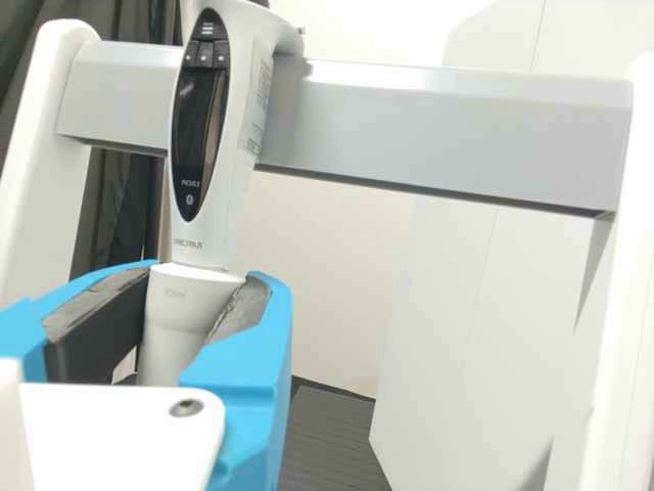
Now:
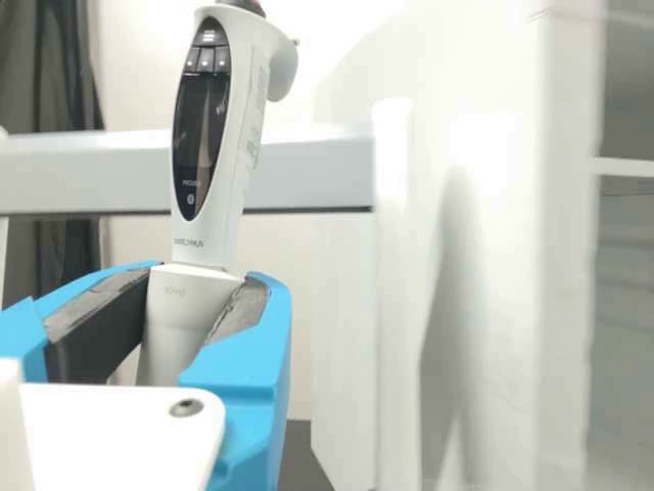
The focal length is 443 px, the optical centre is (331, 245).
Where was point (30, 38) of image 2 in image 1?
out of view
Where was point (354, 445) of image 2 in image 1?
[439, 468]
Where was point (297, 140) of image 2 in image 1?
[506, 96]
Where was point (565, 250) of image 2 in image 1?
out of view
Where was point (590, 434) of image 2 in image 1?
out of view
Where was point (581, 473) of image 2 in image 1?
out of view
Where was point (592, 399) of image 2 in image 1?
out of view
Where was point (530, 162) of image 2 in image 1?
out of view
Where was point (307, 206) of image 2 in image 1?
[503, 195]
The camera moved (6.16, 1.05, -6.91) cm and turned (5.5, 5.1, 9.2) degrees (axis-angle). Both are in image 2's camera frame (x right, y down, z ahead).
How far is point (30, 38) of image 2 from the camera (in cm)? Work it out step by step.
In image 1: out of view, so can't triangulate
Estimated depth ≈ 100.8 cm
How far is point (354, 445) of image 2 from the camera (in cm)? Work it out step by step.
In image 1: (439, 468)
Lens distortion: small
With the camera's turn undone = (439, 468) rotated by (-5.5, -5.1, -9.2) degrees = (441, 500)
Disparity in x = 441 - 354 = 87 px
Pixels from centre = 441 - 331 = 110 px
Depth = (focal length * move right - pixels from centre * move ahead) / disparity = (443 * 6.16 - 110 * (-6.91)) / 87 = (2728.88 - (-760.1)) / 87 = 3488.98 / 87 = 40.1 cm
